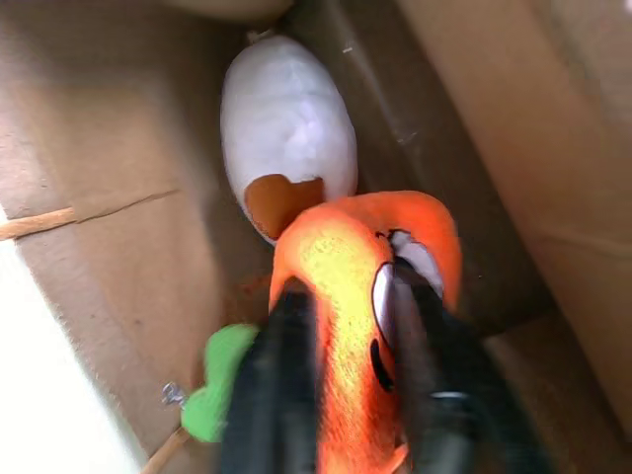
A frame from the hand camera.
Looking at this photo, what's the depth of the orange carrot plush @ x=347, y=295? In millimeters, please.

86mm

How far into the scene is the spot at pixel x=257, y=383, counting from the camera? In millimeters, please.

68mm

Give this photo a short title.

Soft Toys in a Cardboard Box

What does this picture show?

Dark gripper fingers reach toward an orange plush item in a cardboard box, with a white object with an orange-brown patch and a small green item nearby.

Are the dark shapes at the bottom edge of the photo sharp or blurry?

Blurry

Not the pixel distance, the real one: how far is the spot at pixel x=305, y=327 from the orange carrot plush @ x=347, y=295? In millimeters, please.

14mm

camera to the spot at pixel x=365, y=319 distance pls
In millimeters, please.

85mm

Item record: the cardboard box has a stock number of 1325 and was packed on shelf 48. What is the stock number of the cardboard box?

1325

